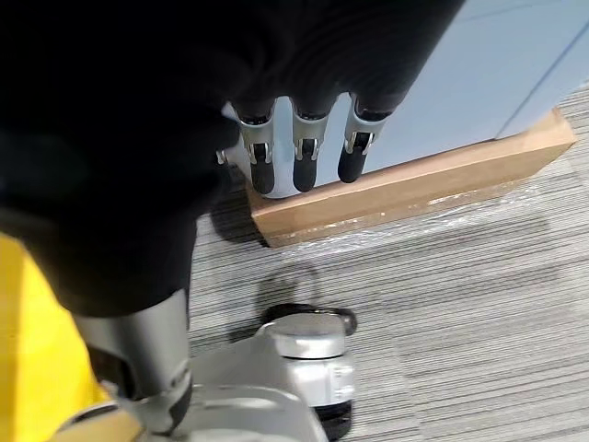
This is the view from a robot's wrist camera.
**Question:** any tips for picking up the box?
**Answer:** grip it firmly on opposite sides without squeezing so hard that it crumples.

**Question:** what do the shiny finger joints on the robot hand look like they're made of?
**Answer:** they look like they're made of silvery metal.

**Question:** How far does the camera sit from pixel [179, 223]? Use a full sentence.
**Answer:** The range from the camera to pixel [179, 223] is 61mm.

**Question:** What's the camera depth reading for pixel [295, 246]? Use a full sentence.
**Answer:** Pixel [295, 246] sits 581mm from the camera.

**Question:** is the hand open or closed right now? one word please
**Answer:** open

**Question:** How far does the camera sit from the cardboard box located at [415, 189]? Use a full sentence.
**Answer:** The cardboard box located at [415, 189] has a depth from the camera of 423mm.

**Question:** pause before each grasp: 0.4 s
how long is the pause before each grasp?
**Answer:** 0.4 s

